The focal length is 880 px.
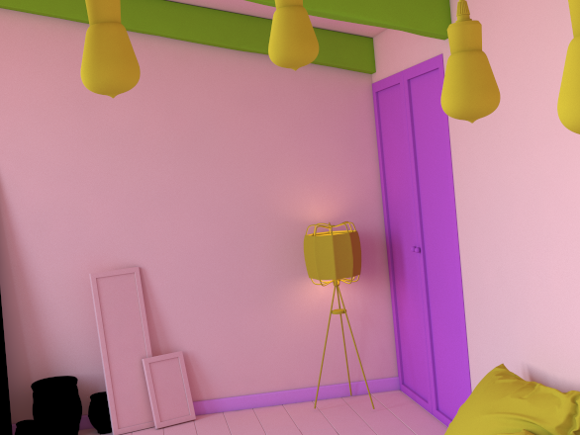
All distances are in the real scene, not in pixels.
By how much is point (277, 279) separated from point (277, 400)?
3.32 ft

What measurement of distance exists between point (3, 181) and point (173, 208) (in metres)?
1.38

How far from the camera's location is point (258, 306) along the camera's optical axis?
7251 mm

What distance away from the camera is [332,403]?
7204mm

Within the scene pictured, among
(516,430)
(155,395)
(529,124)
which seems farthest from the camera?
(155,395)

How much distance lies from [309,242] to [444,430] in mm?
1743

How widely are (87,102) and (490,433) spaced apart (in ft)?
13.9

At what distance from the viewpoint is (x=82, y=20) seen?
268 inches

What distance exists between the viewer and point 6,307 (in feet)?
22.6

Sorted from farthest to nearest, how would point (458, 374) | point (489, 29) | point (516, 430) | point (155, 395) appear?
point (155, 395), point (458, 374), point (489, 29), point (516, 430)

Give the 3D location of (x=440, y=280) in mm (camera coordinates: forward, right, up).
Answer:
(6233, 1049, -440)

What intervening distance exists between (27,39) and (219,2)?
1566mm

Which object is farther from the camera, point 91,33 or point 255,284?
point 255,284

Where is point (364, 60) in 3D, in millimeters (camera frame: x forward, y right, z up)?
(7192, 600, 1270)

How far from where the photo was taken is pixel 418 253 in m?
6.60

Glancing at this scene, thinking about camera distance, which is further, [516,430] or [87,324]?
[87,324]

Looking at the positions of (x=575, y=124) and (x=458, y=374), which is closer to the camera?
(x=575, y=124)

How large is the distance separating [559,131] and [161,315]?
12.6 feet

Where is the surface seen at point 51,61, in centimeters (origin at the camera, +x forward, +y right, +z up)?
(689, -190, 124)

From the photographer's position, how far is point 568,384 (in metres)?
4.47

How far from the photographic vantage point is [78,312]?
23.0ft

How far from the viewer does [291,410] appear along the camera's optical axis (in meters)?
7.09

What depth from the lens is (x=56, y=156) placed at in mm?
6924
